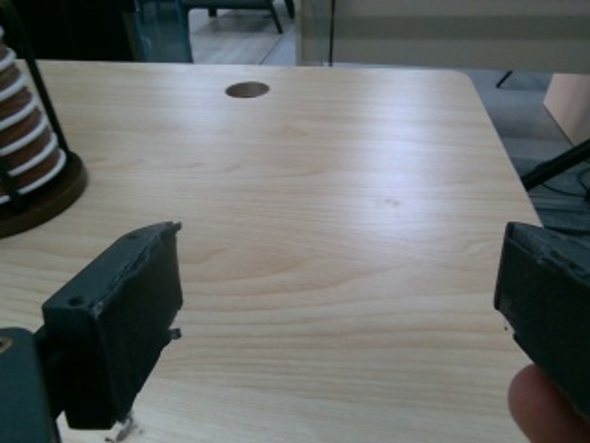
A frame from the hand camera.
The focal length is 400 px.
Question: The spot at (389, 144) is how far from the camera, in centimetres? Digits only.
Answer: 34.3

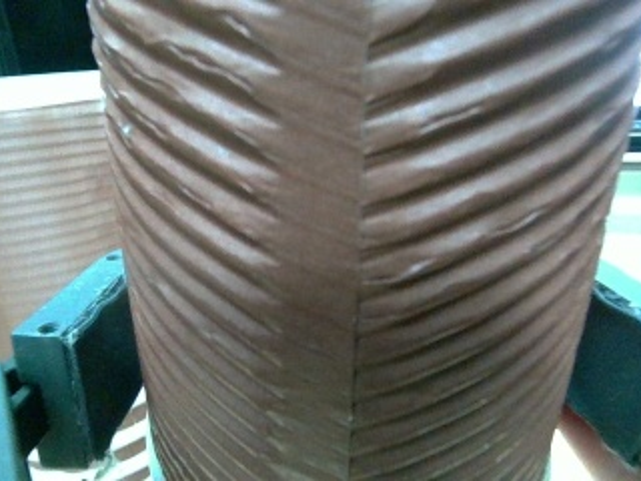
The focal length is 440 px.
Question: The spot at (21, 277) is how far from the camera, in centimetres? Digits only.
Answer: 13.5

